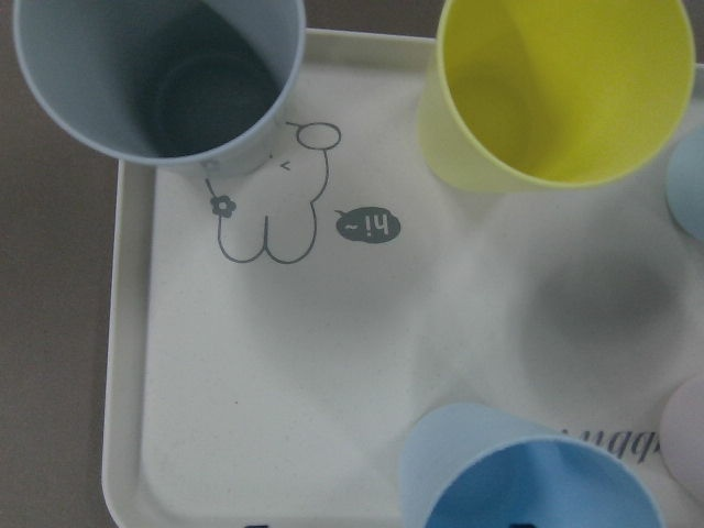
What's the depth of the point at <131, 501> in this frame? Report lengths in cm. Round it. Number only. 21
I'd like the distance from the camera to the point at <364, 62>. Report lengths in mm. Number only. 223
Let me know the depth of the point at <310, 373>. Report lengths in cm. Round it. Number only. 22
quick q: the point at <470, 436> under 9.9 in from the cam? yep
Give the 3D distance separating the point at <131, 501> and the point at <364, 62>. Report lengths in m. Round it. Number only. 0.21
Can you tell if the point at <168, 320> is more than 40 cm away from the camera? nope
